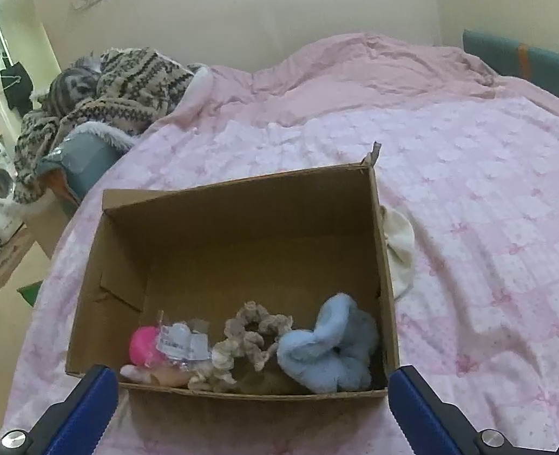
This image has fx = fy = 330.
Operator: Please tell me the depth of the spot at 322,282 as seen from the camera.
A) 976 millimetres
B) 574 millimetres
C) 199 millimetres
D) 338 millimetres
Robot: D)
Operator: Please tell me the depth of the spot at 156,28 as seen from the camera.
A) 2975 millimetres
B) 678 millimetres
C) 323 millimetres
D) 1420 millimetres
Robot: D)
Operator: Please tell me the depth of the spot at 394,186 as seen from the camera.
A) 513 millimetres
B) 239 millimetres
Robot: A)
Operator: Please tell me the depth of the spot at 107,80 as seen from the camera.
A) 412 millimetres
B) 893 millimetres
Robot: B)
